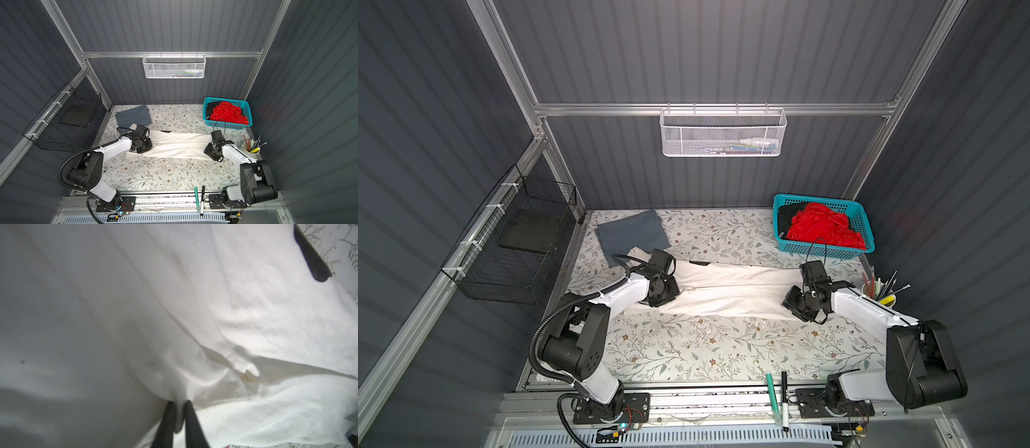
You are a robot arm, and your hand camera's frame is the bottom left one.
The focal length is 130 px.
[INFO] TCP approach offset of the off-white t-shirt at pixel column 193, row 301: 36 millimeters
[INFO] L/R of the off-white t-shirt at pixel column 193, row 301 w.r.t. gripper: right
